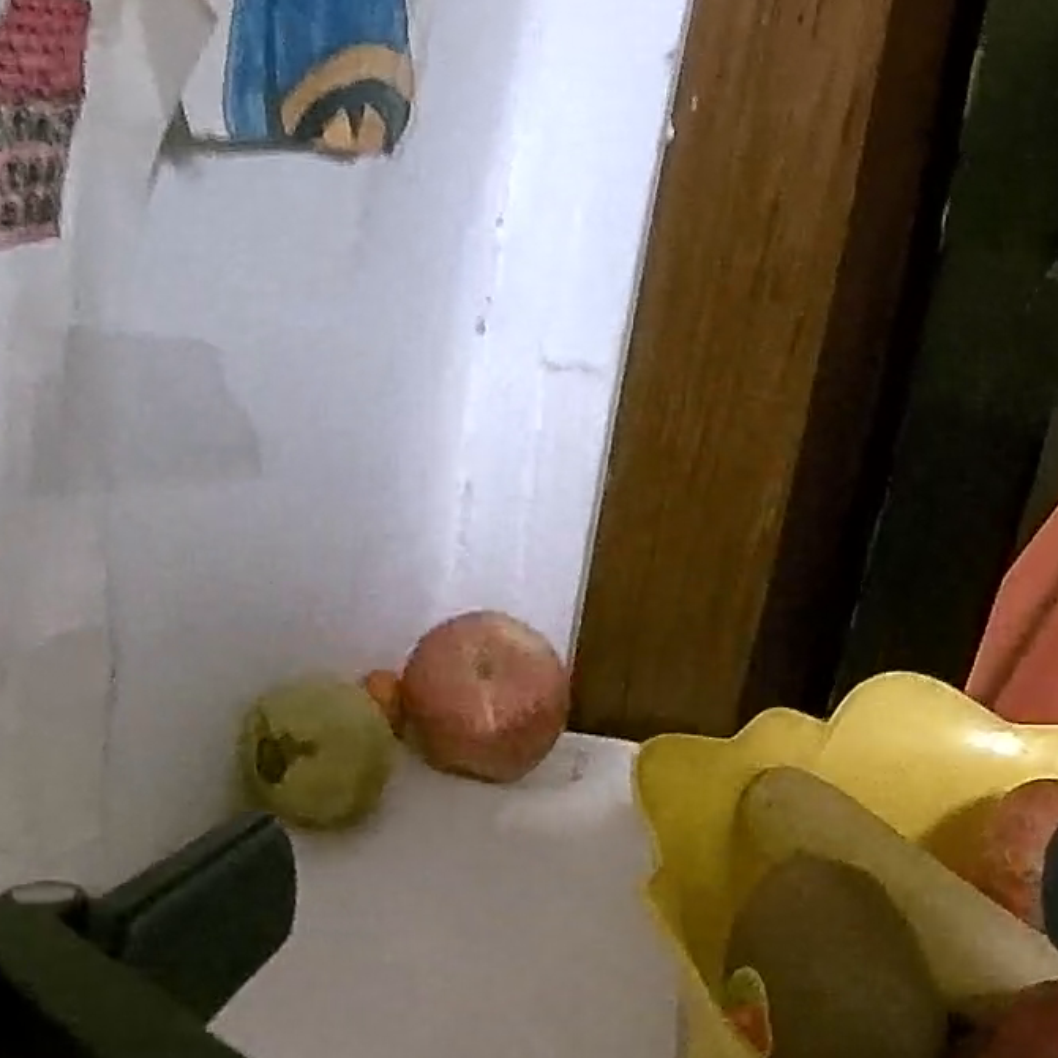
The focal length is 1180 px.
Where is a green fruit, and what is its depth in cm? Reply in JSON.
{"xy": [321, 750], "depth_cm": 39.3}
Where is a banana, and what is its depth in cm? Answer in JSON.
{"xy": [889, 866], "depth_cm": 27.9}
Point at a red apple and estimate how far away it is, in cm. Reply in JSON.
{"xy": [487, 690], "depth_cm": 44.8}
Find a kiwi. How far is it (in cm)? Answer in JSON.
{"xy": [832, 968], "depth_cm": 23.6}
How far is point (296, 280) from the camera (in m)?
0.360
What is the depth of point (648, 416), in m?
0.485
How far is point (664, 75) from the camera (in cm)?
45.4
